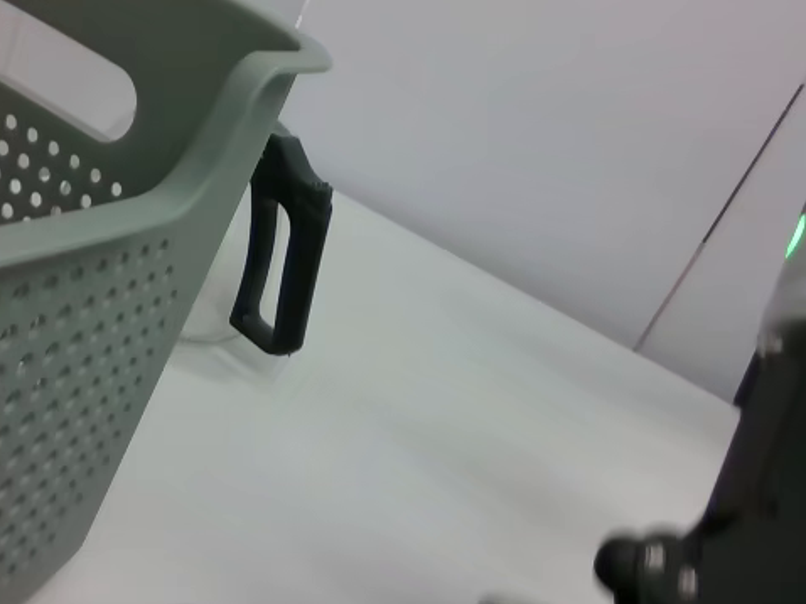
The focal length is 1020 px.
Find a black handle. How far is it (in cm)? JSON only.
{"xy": [284, 179], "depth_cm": 49.6}
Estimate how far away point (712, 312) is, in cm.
84.0
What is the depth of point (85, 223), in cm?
21.3
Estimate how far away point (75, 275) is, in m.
0.228
